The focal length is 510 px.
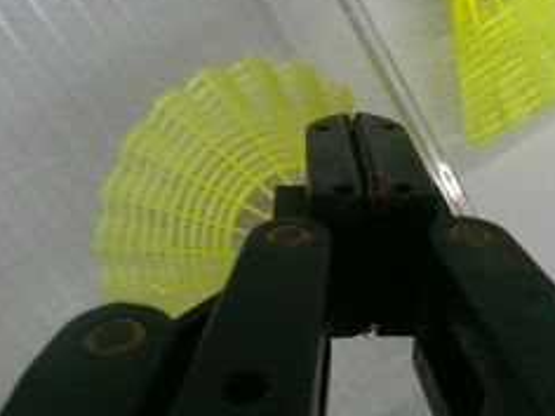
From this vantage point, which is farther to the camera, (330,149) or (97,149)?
(97,149)

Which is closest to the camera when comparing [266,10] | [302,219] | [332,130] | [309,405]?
[309,405]

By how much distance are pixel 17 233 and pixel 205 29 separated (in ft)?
0.28

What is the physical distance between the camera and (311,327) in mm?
62

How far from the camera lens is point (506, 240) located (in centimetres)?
7.7

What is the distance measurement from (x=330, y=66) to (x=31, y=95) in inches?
3.57

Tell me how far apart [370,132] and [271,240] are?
1.72 inches

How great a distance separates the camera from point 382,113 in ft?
0.55

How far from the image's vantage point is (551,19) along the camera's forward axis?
0.12m

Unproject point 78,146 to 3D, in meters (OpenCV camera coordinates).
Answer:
(-0.060, -0.019, 0.162)

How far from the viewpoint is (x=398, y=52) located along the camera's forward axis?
0.16 m

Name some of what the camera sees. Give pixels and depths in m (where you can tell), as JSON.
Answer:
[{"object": "tray", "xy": [238, 10], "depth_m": 0.156}, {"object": "held shuttlecock", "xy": [189, 196]}]

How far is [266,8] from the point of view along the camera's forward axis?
0.516 feet

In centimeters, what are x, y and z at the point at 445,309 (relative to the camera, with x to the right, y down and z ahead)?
(2.5, 1.5, 7.3)

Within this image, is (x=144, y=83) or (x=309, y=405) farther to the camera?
(x=144, y=83)

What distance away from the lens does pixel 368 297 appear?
3.58 inches

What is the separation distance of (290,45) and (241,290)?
111 mm

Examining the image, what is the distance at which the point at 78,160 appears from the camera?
16.3 centimetres
